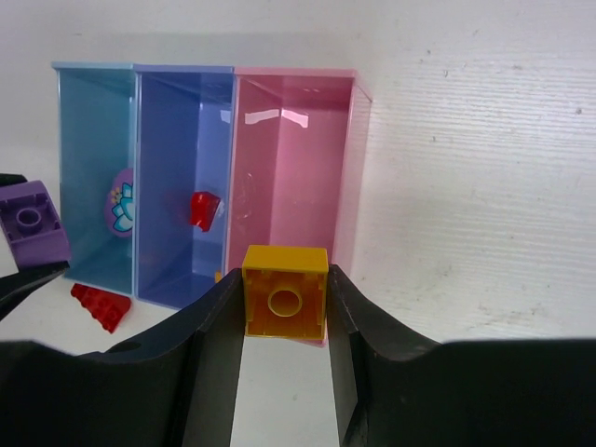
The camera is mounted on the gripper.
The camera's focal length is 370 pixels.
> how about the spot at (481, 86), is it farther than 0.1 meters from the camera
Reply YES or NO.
YES
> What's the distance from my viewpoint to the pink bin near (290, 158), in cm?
about 29.0 centimeters
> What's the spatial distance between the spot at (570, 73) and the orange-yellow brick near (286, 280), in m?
about 0.225 meters
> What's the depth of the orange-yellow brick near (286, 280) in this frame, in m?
about 0.140 meters
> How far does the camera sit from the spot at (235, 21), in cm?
about 28.9 centimeters
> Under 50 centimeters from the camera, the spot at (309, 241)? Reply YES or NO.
YES
